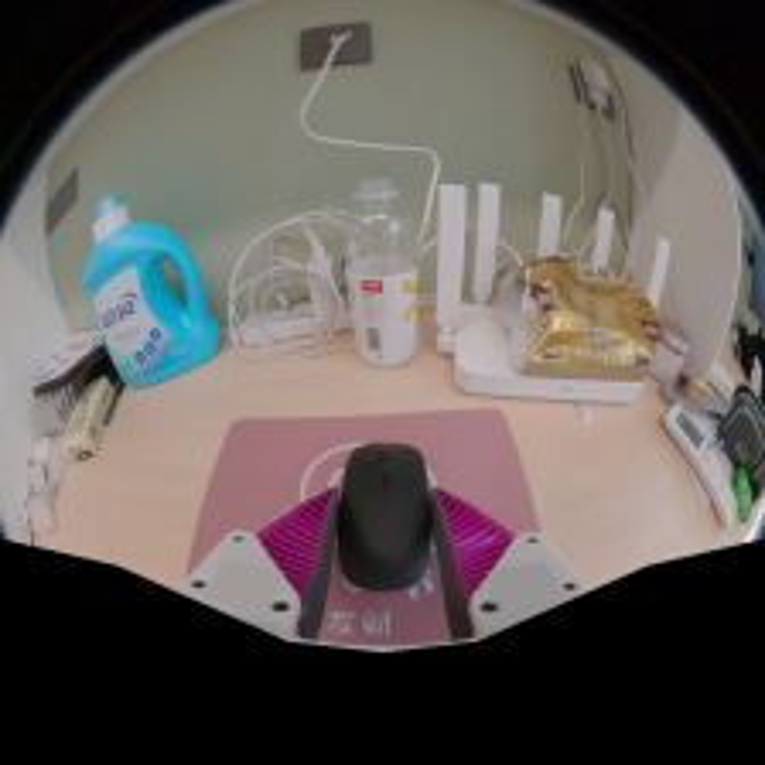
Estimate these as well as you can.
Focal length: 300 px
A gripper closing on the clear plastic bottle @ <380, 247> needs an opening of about 2 inches.
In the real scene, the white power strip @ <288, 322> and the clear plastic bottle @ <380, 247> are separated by 7 inches, point to point.
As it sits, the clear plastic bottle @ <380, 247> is 7 inches tall.
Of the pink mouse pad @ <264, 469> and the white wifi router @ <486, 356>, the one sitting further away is the white wifi router.
